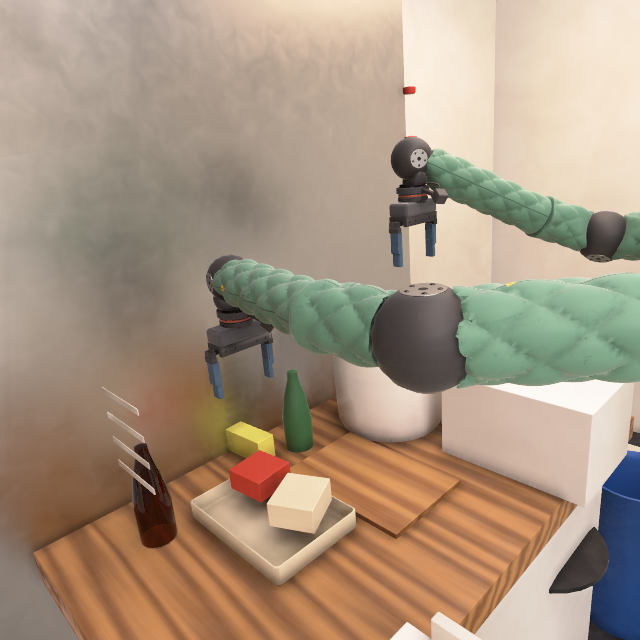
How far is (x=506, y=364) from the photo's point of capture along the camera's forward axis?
1.624ft

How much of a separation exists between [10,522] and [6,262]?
0.488 m

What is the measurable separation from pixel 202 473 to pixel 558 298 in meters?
0.958

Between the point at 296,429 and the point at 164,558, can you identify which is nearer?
the point at 164,558

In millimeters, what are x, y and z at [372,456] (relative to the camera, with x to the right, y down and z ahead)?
(122, 316, 1202)

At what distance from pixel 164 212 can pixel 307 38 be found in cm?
58.2

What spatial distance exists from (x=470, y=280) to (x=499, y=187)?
1737 millimetres

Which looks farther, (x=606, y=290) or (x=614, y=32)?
(x=614, y=32)

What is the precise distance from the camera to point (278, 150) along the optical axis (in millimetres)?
1268

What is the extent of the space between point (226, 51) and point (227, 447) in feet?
3.030

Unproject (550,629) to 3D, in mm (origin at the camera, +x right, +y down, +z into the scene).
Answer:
(555, 745, 1248)

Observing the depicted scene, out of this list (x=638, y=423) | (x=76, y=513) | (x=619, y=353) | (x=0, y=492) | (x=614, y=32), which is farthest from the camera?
(x=638, y=423)

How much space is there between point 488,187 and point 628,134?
178.6 centimetres

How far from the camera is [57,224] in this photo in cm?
94.9

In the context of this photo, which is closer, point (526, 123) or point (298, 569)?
point (298, 569)

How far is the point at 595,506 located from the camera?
4.420 ft

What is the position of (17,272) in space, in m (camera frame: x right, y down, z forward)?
(-0.535, -0.084, 0.917)

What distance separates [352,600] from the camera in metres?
0.833

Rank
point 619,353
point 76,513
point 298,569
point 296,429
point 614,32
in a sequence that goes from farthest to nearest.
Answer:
point 614,32 > point 296,429 > point 76,513 > point 298,569 > point 619,353

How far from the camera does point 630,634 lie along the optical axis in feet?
5.296

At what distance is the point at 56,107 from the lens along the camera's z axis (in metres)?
0.917

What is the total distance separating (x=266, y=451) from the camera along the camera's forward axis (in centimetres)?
123.3

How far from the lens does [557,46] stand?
2.523 m
